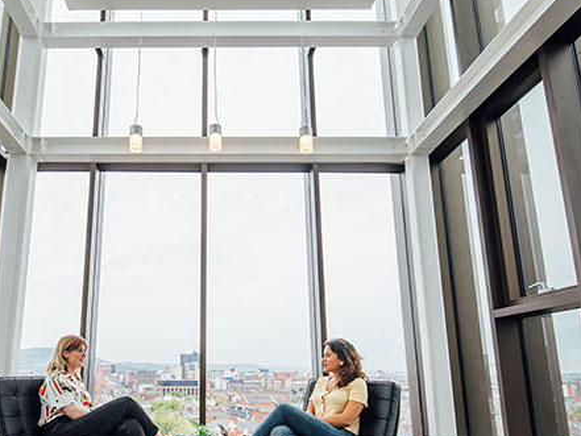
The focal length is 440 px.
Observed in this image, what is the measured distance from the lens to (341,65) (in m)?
5.00

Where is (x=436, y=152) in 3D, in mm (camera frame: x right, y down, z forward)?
(1233, -550, 4373)

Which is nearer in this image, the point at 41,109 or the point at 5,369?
the point at 5,369

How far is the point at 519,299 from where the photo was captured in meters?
3.24

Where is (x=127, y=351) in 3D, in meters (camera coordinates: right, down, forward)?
(-1.53, 1.24, 3.83)

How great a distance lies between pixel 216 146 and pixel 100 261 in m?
1.60

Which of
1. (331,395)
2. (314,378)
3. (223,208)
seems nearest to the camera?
(331,395)

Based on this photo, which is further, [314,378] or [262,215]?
[262,215]

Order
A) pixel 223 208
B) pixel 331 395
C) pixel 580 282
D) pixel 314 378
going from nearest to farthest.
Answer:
pixel 580 282 → pixel 331 395 → pixel 314 378 → pixel 223 208

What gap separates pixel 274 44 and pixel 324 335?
282 centimetres

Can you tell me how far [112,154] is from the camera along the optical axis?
412 centimetres

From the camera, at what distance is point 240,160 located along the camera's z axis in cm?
436

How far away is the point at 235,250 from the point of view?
427 centimetres

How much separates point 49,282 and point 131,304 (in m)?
0.80

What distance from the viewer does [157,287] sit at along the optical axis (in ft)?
13.3

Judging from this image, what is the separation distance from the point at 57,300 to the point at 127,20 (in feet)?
9.49

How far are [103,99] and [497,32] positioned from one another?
343cm

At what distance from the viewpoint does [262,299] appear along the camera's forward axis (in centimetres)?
419

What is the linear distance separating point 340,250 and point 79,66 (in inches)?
129

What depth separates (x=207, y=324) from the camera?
4.00 meters

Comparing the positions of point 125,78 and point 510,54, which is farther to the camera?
point 125,78

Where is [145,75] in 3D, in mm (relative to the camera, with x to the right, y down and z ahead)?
(-1563, -1492, 4693)

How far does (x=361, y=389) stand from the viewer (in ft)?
9.86
